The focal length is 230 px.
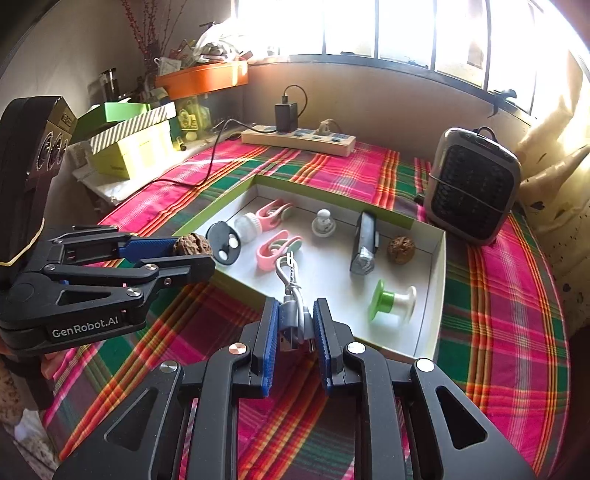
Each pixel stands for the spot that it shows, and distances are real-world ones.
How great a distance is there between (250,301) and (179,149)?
1.682 ft

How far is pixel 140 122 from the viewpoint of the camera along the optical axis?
356mm

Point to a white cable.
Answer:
(291, 291)

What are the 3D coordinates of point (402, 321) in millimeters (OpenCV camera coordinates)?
(92, 62, 169)

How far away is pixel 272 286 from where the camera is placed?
198 mm

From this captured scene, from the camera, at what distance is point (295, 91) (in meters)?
0.51

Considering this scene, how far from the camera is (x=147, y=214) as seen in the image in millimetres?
291

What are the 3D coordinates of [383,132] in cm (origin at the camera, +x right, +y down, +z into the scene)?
(22.1, -28.4, 47.5)

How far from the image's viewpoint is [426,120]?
0.40m

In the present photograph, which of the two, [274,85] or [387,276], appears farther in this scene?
[274,85]

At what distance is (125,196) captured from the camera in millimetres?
356

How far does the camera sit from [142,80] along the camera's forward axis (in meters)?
0.58

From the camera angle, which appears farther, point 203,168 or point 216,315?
point 203,168

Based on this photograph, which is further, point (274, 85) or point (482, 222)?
point (274, 85)

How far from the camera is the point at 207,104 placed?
484mm

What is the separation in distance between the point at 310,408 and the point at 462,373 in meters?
0.13

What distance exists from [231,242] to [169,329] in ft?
0.34

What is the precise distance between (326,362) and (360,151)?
45.1cm
